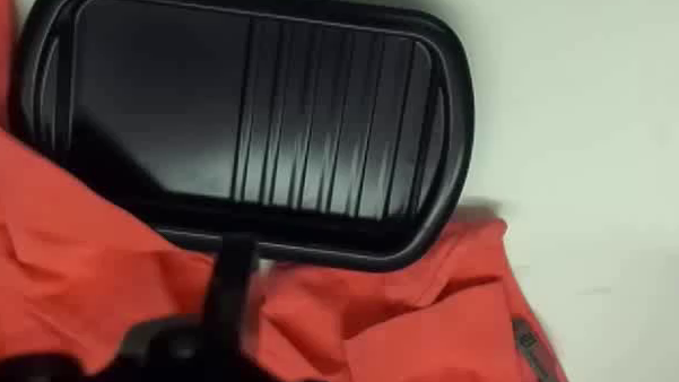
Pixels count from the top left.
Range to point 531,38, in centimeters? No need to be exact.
about 47 cm
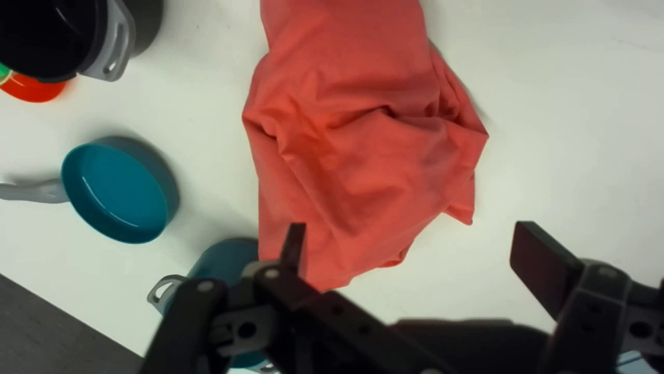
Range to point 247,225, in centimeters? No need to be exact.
about 40 cm
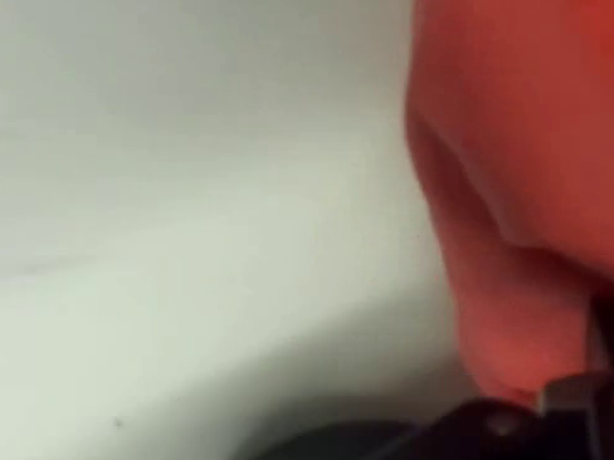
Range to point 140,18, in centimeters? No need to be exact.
about 24 cm
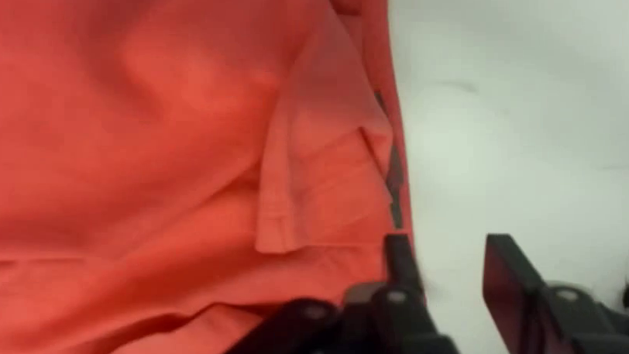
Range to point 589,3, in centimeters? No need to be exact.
about 23 cm
